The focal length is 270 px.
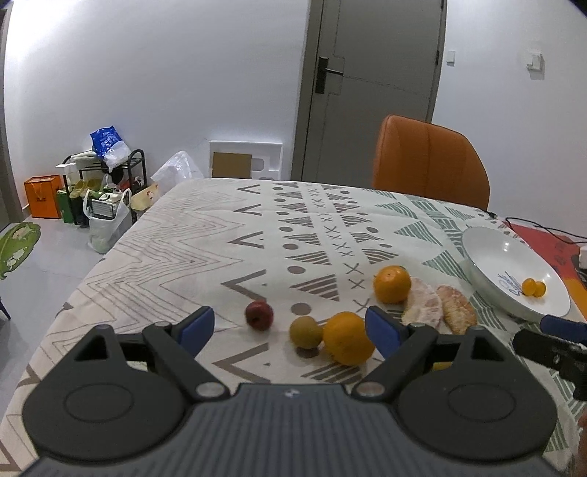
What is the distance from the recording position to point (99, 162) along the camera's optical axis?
56.22 inches

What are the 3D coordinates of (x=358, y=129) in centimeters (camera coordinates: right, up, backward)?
(42.2, 72.3, -156.9)

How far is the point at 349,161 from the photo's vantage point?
1.678m

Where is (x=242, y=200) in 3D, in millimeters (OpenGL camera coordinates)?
(-78, 70, -424)

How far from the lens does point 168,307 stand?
22.5 cm

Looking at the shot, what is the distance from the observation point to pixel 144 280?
24.8 centimetres

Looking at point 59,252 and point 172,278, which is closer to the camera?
point 172,278

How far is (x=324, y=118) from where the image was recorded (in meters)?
1.530

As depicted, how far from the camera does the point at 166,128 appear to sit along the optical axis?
58.91 inches

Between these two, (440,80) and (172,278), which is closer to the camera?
(172,278)

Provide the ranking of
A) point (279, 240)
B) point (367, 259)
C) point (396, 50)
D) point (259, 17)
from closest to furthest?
point (367, 259), point (279, 240), point (259, 17), point (396, 50)

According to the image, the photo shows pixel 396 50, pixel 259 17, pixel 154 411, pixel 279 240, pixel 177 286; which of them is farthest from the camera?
pixel 396 50

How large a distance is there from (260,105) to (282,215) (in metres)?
1.348

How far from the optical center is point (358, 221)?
39.6cm

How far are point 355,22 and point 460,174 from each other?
3.875 ft

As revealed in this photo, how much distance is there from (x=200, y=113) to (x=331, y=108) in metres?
0.800

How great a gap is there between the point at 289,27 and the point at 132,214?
57.86 inches

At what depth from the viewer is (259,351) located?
20.4 cm

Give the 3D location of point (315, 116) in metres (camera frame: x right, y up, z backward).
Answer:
(0.146, 0.782, -1.522)

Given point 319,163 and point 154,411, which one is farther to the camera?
point 319,163

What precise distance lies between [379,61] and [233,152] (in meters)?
1.080

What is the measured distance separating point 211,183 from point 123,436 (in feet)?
1.583

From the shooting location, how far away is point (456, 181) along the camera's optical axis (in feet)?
2.556
